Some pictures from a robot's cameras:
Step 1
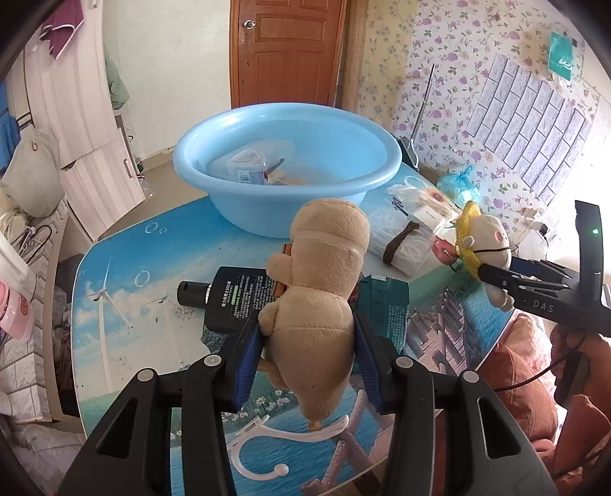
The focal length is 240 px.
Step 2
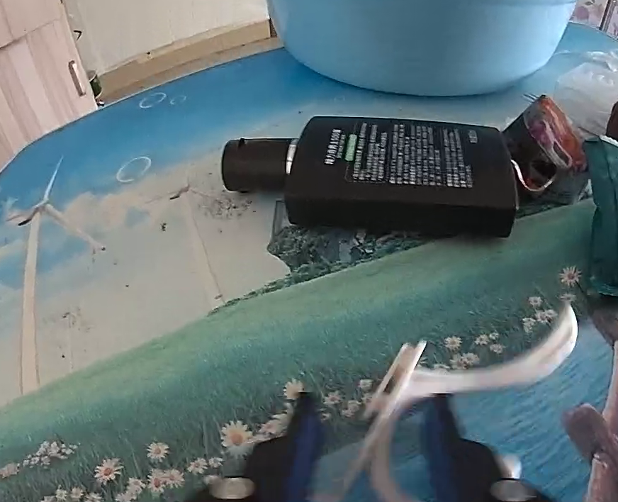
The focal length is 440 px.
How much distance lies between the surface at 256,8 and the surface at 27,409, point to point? 67.1 inches.
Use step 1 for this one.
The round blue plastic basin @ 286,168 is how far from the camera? 12.5 inches.
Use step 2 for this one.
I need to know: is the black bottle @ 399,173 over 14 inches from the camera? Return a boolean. False
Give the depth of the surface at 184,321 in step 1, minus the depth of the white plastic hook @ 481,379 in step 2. 2.4 inches.
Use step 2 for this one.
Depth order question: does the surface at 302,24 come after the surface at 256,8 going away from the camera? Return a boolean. False
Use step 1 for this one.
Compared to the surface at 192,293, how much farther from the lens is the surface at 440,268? 2.5 inches.
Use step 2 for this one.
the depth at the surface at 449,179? 6.0 inches.
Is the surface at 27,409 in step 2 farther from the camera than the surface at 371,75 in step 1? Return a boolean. False
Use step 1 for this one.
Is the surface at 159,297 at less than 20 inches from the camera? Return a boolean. True
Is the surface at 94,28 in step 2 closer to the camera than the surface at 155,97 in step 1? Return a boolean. False
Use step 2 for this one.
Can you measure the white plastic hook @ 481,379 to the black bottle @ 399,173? 3.1 inches.
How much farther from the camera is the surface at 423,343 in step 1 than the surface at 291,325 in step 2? 1.6 inches.
